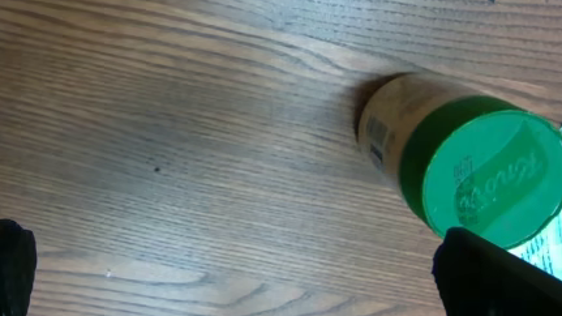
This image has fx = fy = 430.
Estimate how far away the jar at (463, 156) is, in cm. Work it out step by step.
Real span ≈ 6.4 cm
Edge pixels: (435, 232), (487, 95)
Apparent span = √((487 - 435)² + (232 - 95)²) = 147 px
Depth = focal length × real span / apparent span = 430 × 6.4 / 147 = 18.7 cm
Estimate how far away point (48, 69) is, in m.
0.242
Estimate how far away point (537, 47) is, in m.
0.251
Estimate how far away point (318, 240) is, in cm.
27.4
